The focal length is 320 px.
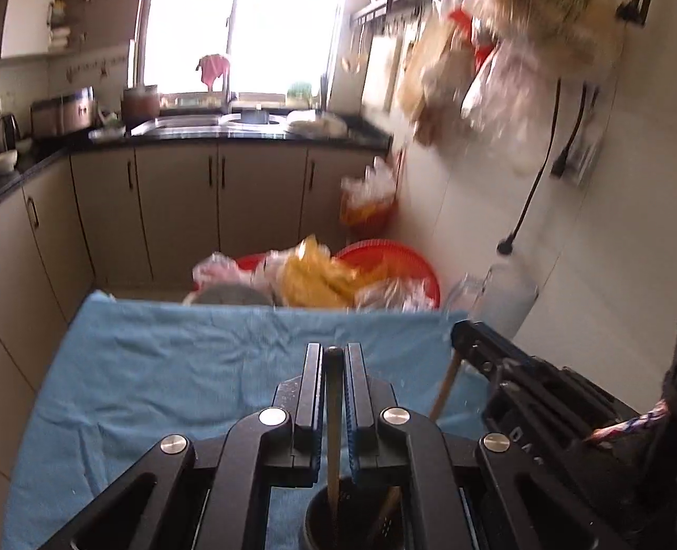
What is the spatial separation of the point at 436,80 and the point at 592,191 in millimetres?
510

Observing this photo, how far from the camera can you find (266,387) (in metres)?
0.38

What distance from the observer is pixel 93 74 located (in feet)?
3.85

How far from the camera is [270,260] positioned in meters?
0.85

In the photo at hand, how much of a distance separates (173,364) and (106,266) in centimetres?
140.5

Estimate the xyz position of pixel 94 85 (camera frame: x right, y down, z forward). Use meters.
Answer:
(-1.408, -1.088, 1.213)

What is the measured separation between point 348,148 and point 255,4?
1.11 m

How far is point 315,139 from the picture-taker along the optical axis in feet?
4.04

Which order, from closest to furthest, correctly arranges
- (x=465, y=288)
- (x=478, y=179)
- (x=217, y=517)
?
1. (x=217, y=517)
2. (x=465, y=288)
3. (x=478, y=179)

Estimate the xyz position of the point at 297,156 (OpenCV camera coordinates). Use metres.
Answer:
(-0.168, -0.487, 1.256)

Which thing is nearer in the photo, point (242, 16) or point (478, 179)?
point (478, 179)

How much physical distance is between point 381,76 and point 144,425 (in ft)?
5.01

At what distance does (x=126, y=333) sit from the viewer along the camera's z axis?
39.4 centimetres

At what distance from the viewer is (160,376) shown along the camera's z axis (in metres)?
0.36

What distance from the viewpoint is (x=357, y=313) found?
528 mm

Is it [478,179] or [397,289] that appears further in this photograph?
[397,289]

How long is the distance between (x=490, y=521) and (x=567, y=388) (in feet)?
0.42

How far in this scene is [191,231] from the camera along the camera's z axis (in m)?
1.36

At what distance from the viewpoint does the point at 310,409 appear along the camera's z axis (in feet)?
0.28

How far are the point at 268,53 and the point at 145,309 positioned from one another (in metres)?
1.68

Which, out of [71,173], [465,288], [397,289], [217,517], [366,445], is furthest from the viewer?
[71,173]

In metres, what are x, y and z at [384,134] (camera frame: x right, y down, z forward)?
(0.207, -0.631, 1.344)

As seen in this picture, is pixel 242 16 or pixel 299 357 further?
pixel 242 16
